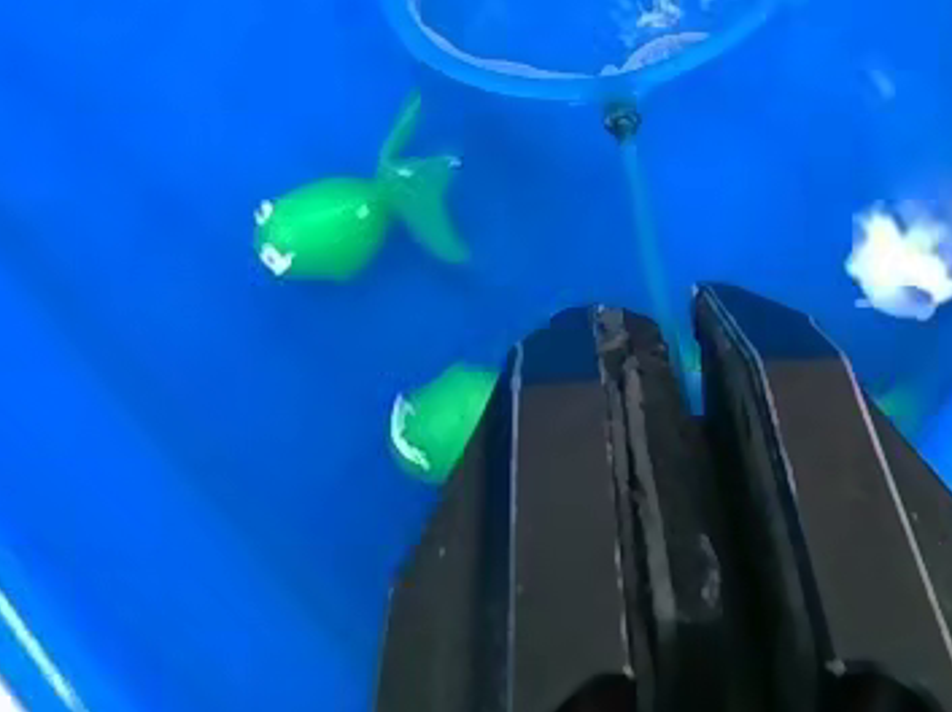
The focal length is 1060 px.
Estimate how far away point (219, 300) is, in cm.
17.5
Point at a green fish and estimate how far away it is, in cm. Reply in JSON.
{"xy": [319, 230], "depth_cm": 16.7}
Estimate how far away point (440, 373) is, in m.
0.162
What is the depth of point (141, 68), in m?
0.194
